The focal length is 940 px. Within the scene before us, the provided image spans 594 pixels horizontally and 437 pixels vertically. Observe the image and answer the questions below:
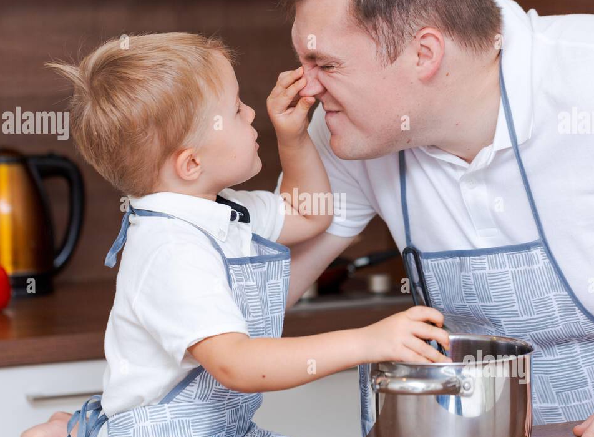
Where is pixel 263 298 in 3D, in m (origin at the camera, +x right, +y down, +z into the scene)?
(-0.04, 0.10, 1.15)

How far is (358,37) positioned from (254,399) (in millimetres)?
480

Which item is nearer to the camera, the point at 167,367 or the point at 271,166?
the point at 167,367

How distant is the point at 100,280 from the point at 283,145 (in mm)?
1093

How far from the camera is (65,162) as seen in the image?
2038mm

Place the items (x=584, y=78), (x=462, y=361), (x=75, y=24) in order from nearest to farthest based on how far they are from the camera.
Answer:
(x=462, y=361), (x=584, y=78), (x=75, y=24)

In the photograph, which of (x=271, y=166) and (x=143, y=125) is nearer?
(x=143, y=125)

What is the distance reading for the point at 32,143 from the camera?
223cm

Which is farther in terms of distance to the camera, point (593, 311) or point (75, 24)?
point (75, 24)

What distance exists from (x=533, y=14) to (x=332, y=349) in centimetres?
66

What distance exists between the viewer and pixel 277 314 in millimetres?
1178

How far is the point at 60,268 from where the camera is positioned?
6.85 ft

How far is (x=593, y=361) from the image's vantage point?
1258 mm

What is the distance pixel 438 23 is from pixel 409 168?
0.75 ft

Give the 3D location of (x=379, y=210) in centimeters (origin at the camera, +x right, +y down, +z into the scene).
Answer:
(13, -1, 144)

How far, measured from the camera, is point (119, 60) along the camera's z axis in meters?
1.10

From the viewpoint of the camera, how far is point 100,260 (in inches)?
89.3

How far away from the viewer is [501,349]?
3.09 ft

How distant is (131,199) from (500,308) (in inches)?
20.0

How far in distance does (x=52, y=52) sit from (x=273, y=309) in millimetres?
1273

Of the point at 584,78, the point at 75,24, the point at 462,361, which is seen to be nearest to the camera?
the point at 462,361

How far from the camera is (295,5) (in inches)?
49.5

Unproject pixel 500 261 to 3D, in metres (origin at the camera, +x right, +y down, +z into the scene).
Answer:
(0.27, 0.06, 1.25)
